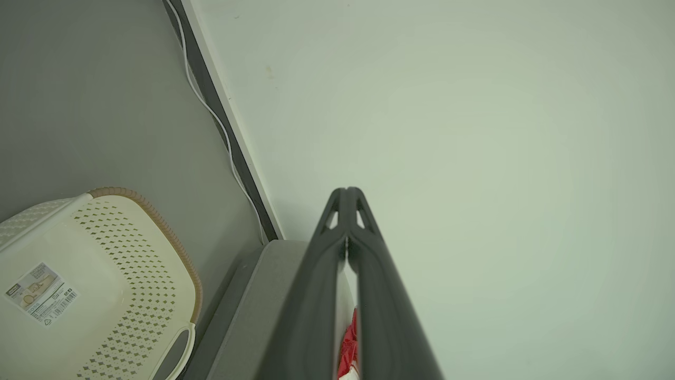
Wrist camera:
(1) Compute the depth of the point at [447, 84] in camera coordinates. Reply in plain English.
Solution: In camera coordinates, the point at [447, 84] has a depth of 54.8 cm.
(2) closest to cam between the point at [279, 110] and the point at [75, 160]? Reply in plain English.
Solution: Of the point at [279, 110] and the point at [75, 160], the camera is closer to the point at [75, 160].
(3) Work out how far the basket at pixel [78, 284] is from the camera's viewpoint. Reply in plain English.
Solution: The distance from the camera to the basket at pixel [78, 284] is 38.7 cm.
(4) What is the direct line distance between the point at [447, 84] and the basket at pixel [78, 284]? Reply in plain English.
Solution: Between the point at [447, 84] and the basket at pixel [78, 284], the distance is 76.3 cm.
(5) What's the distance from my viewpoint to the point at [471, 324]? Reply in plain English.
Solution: Measured from the camera, the point at [471, 324] is 97.1 cm away.
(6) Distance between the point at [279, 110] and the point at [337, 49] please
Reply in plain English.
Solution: The segment joining the point at [279, 110] and the point at [337, 49] has a length of 21.4 cm.
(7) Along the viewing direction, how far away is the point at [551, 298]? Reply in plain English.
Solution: The distance from the camera to the point at [551, 298] is 80.9 cm.
